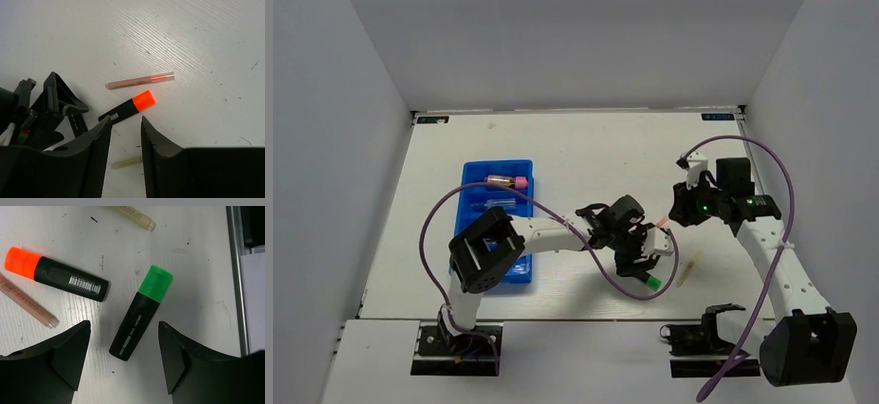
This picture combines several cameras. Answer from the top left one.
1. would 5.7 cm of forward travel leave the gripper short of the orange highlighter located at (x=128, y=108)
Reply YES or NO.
YES
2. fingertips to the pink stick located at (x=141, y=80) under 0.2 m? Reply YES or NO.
YES
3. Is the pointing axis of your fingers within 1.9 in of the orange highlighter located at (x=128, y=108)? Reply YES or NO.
NO
